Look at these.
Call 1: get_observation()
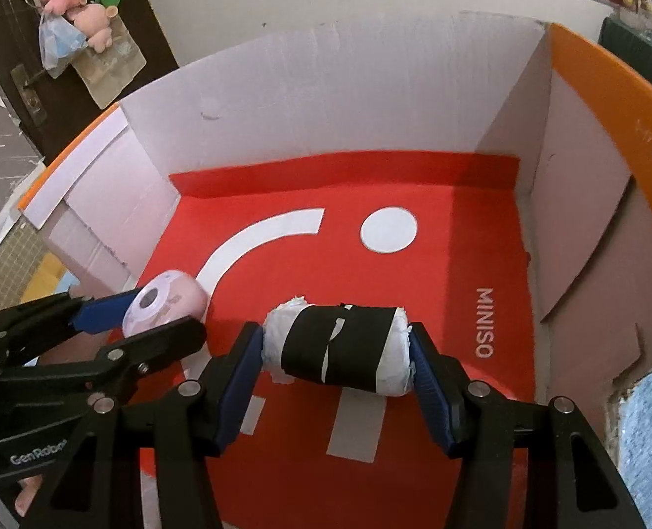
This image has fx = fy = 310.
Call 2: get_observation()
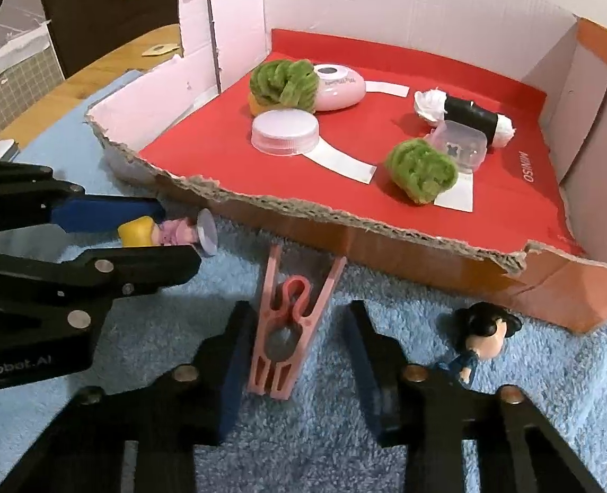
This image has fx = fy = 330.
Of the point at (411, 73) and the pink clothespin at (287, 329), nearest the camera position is the pink clothespin at (287, 329).
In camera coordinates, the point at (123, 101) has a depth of 15.4 cm.
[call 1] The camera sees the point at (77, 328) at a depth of 12.7 cm.
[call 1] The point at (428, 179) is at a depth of 18.3 cm.
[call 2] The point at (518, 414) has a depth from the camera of 6.1 cm.
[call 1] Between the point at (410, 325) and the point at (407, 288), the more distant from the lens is the point at (407, 288).
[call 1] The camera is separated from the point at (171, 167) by 22.2 cm.
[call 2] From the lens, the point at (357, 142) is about 18.5 cm away.
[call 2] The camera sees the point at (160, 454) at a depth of 5.1 cm.
